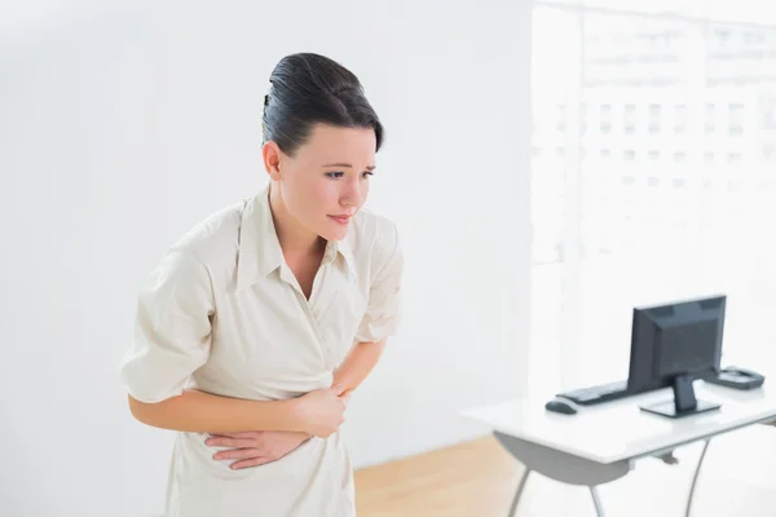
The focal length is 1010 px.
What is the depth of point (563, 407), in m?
3.182
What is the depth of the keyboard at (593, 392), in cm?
332.2
